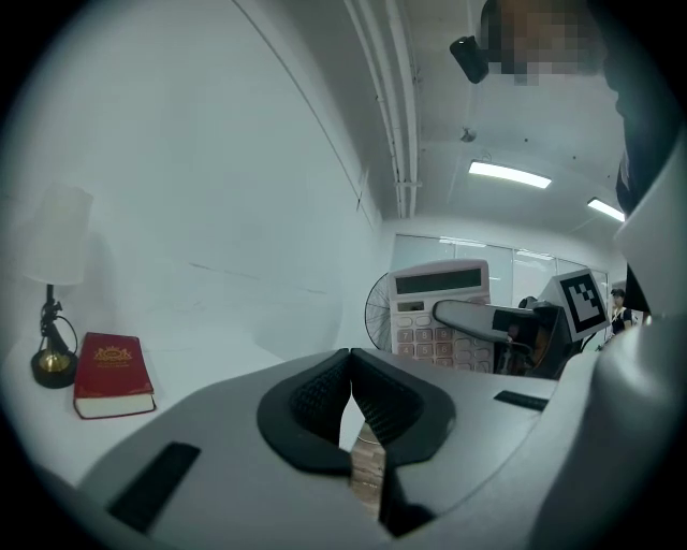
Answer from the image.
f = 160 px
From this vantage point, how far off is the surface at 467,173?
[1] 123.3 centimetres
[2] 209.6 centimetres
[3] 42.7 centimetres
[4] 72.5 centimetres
2
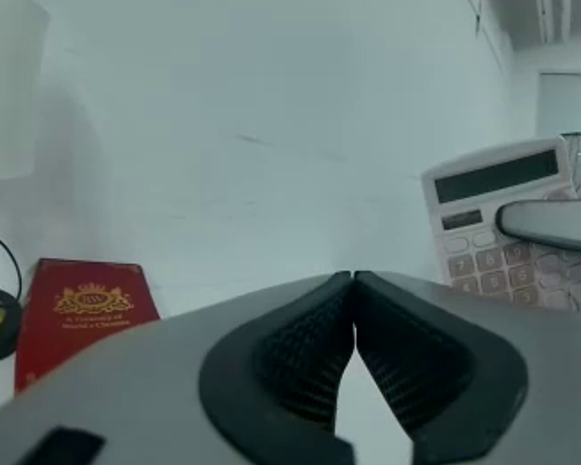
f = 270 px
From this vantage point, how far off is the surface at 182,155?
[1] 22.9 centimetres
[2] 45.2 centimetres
2
